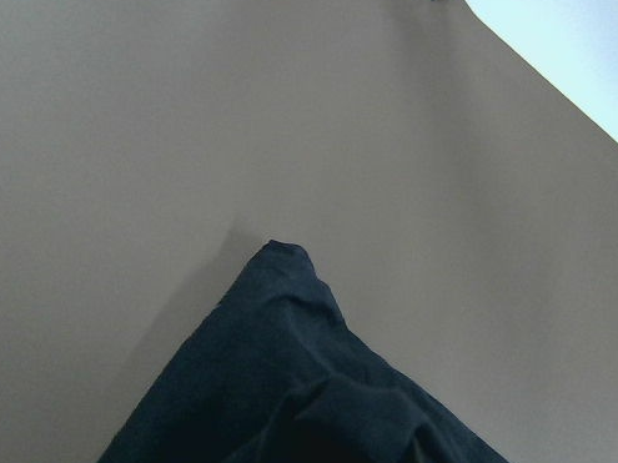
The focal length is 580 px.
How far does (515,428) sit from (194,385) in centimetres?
19.5

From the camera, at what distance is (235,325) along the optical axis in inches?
9.31

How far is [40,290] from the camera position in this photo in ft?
0.70

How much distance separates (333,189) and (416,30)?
0.17 metres

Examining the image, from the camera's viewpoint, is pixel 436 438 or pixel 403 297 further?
pixel 403 297

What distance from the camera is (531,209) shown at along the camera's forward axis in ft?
1.33

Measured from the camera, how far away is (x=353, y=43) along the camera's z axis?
36.6cm

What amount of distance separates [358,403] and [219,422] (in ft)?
0.29

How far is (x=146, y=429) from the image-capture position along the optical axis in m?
0.21

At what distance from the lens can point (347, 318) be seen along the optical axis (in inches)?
11.12

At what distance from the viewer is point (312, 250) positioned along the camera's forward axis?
287 millimetres

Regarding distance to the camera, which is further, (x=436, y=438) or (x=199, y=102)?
(x=199, y=102)

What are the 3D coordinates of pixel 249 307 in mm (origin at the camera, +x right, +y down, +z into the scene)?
(-25, 32, 243)

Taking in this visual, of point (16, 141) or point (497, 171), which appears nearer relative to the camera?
point (16, 141)

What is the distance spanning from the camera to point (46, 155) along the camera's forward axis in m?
0.23

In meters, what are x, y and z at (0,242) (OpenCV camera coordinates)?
(-0.111, 0.004, 0.213)

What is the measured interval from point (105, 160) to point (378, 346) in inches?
6.05
